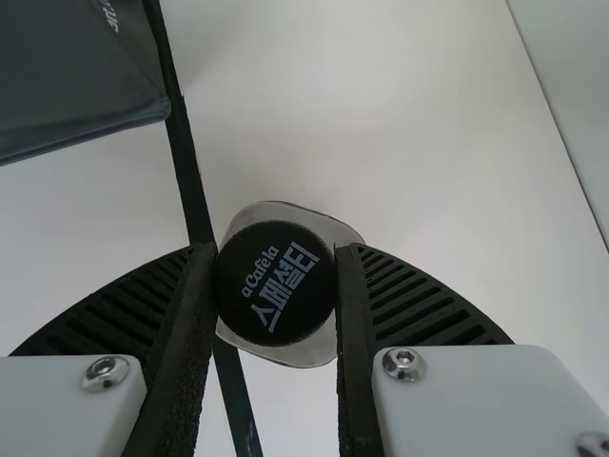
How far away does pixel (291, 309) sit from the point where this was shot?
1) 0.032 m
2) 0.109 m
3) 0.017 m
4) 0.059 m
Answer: 2
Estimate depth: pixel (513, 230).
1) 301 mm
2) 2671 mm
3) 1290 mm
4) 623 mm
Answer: 1
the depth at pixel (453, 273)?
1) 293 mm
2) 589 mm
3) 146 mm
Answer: 1
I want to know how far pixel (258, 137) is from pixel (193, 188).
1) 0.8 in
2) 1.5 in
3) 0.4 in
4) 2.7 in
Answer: 4
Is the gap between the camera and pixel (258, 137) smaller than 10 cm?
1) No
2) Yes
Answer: 1
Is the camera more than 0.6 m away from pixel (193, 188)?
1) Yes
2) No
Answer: 2
